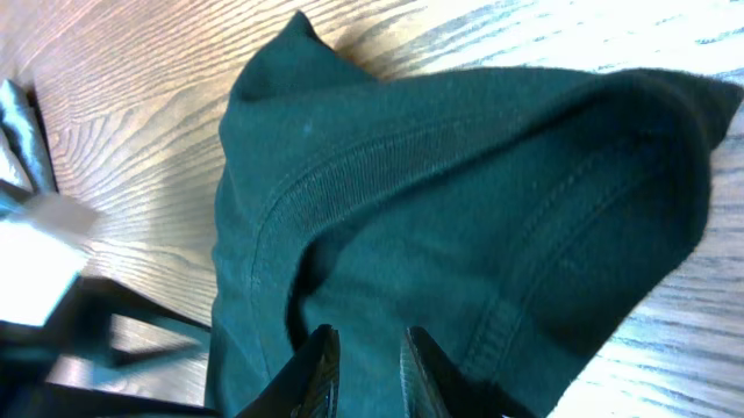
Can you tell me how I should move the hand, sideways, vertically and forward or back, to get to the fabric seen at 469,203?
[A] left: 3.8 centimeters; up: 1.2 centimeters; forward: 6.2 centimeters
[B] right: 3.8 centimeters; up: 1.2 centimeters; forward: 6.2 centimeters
[B] right: 3.8 centimeters; up: 1.2 centimeters; forward: 6.2 centimeters
